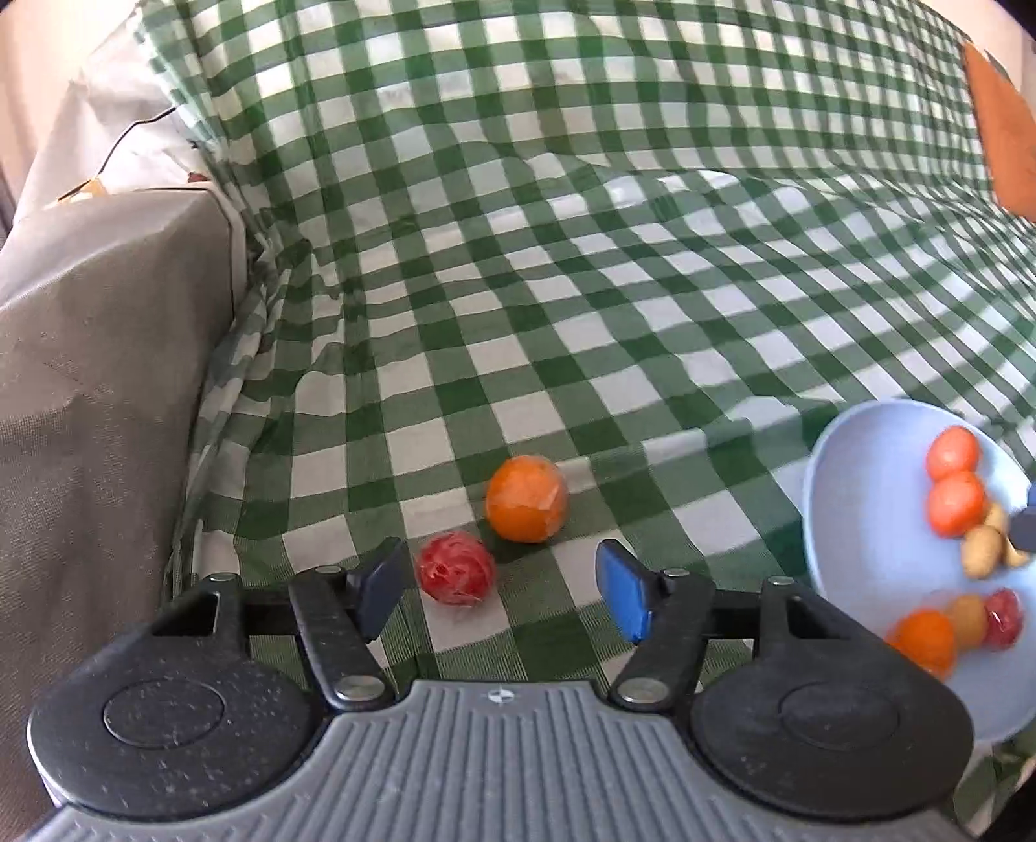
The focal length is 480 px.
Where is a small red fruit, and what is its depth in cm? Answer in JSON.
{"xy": [457, 568], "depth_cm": 18.5}
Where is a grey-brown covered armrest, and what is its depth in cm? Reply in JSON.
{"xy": [98, 363], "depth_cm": 16.2}
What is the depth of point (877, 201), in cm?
45.0
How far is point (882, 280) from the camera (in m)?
0.348
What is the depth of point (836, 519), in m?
0.193
